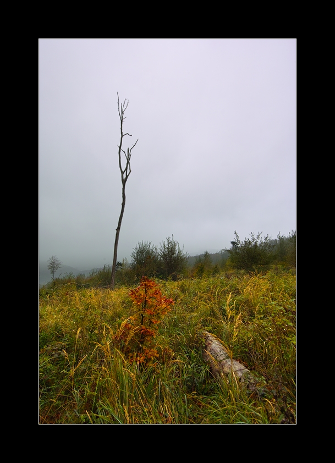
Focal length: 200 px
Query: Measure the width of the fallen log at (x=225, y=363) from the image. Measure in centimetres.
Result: About 30.4 cm across.
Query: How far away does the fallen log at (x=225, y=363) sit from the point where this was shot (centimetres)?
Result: Close to 246.7 cm.
